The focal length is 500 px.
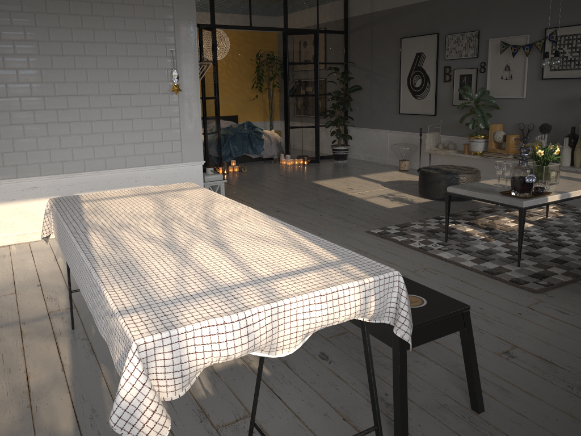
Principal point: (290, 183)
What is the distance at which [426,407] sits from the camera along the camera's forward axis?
2129 mm

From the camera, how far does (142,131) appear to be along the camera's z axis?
197 inches

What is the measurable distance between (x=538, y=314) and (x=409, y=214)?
7.96ft

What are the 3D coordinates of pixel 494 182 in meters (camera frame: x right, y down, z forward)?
(1.77, -0.01, 4.35)

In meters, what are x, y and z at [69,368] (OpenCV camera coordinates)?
(-1.10, 0.92, 2.49)

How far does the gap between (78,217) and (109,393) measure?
81 cm

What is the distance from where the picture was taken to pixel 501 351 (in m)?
2.57

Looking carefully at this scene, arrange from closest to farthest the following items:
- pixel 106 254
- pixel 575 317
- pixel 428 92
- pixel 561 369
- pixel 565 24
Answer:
pixel 106 254 < pixel 561 369 < pixel 575 317 < pixel 565 24 < pixel 428 92

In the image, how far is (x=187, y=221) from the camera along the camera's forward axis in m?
2.18

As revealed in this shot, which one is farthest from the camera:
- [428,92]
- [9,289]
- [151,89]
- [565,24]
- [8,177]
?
[428,92]

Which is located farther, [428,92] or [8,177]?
[428,92]

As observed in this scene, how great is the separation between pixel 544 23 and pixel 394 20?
107 inches

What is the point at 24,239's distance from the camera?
15.1 feet

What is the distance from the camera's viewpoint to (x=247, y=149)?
9.15 metres

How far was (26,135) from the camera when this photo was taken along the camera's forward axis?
4.49 meters

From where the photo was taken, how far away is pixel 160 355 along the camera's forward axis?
118 cm

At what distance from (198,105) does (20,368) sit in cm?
328

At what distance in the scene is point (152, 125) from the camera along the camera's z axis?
505cm

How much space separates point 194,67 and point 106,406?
3.70 m

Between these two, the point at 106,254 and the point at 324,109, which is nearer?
the point at 106,254

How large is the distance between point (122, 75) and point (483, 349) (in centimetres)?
392

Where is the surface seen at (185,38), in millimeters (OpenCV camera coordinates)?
(-1060, -1471, 5084)

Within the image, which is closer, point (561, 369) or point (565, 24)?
point (561, 369)
